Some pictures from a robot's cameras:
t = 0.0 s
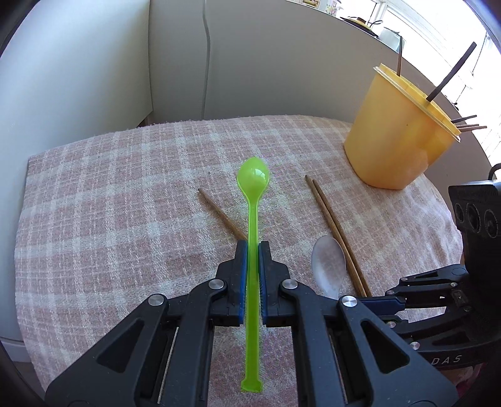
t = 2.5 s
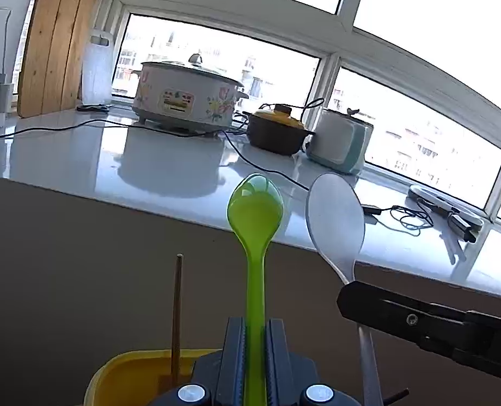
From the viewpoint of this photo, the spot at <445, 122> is one hundred nine centimetres away.
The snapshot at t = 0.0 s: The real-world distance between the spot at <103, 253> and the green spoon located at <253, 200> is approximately thirteen centimetres.
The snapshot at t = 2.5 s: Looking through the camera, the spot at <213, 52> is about ninety-eight centimetres away.
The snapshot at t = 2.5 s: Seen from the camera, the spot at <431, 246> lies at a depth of forty-eight centimetres.
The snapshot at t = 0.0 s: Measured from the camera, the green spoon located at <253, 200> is fourteen centimetres away.
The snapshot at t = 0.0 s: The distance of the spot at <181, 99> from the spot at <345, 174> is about thirty-nine centimetres.
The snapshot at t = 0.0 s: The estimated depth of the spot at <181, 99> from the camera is thirty-nine centimetres.
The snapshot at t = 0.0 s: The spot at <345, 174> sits twenty-three centimetres from the camera.
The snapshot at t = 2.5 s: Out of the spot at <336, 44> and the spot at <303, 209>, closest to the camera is the spot at <303, 209>.
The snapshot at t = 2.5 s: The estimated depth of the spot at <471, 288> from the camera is thirty-six centimetres.
